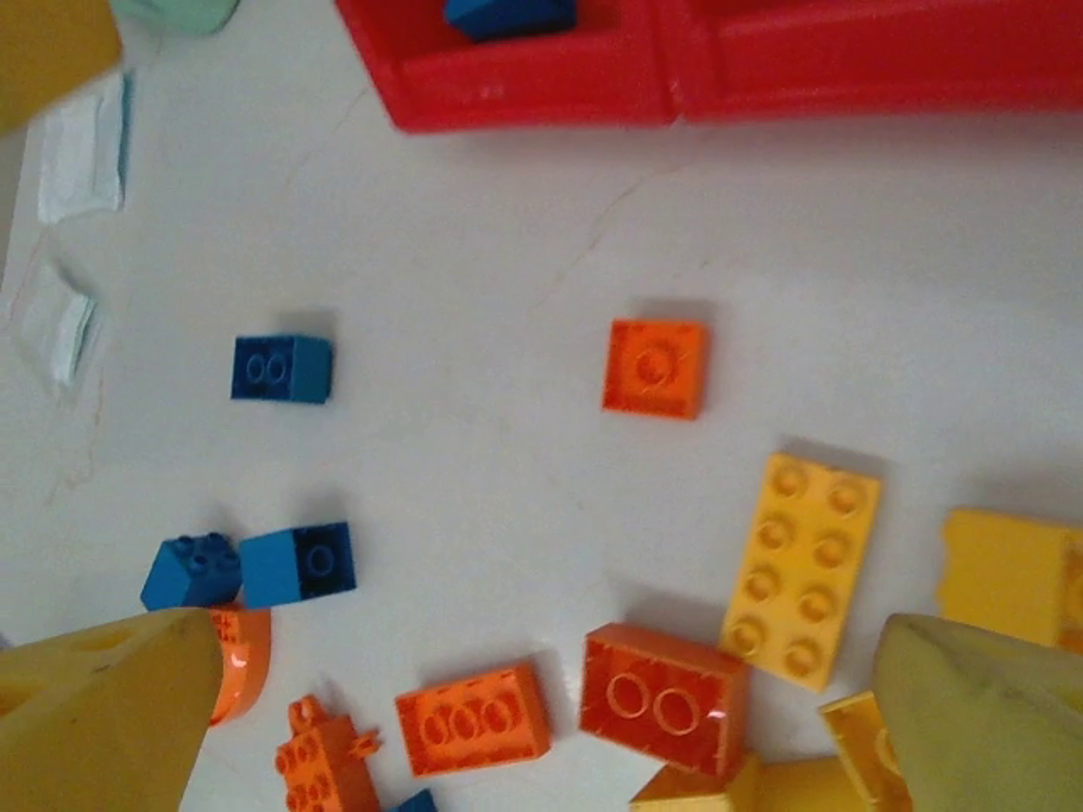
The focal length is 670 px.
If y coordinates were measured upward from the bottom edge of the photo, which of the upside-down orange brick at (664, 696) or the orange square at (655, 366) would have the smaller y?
the upside-down orange brick
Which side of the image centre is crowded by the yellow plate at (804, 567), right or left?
right
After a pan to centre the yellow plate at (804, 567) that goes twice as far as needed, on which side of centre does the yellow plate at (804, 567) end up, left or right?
left
